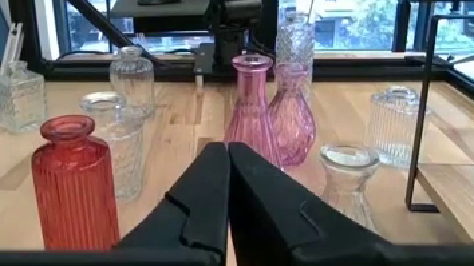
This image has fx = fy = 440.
> Suppose a check flags an error unless the ribbed pink vase at pixel (249, 128) sits left of the gripper from the camera's view. Would the check pass?
no
> Should someone who says the red vase at pixel (70, 163) appears left of the gripper in the wrist camera view be corrected?
no
> Scanning the photo from its right edge to its left, does the centre come before or after the red vase at pixel (70, 163)?
before
